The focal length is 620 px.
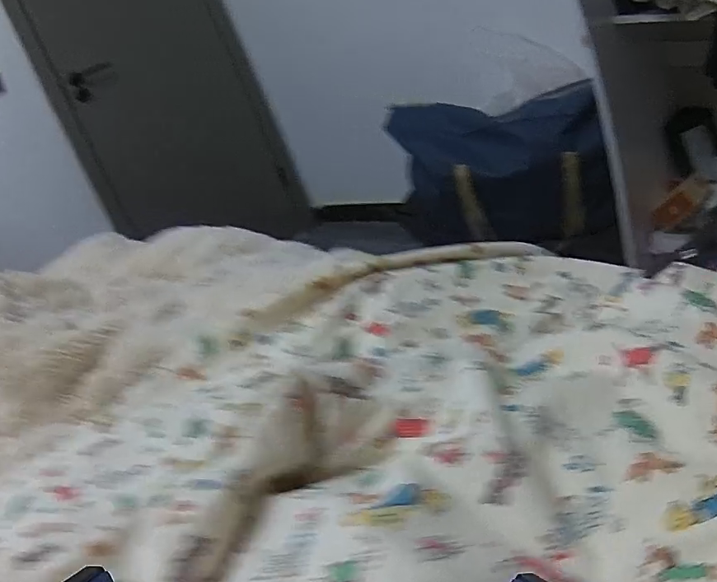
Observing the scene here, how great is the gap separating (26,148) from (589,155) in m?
1.724

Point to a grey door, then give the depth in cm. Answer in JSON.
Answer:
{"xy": [134, 53], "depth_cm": 209.4}

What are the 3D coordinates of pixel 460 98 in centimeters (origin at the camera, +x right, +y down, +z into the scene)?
(33.0, -63.8, 193.9)

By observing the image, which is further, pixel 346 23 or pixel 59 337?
pixel 346 23

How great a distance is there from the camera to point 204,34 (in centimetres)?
227.9

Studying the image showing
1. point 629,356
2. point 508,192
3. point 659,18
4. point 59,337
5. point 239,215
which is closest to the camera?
point 629,356

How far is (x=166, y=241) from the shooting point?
793 mm

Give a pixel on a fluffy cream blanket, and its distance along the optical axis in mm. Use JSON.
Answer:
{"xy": [19, 374], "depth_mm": 474}

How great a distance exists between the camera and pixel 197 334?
46.0cm

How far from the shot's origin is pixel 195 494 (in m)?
0.215

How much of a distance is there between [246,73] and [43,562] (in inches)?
96.65

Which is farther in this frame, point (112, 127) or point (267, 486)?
point (112, 127)

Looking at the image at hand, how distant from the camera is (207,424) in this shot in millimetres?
315

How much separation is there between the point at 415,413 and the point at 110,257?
820 mm

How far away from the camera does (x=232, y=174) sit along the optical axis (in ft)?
7.940

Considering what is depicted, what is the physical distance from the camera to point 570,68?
61.78 inches

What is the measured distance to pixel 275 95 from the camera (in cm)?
245.9

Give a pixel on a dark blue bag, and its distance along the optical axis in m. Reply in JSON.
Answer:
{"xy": [505, 160], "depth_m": 1.334}

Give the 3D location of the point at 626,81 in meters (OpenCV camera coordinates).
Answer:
(0.543, -0.454, 1.141)

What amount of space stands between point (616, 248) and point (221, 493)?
130.0cm
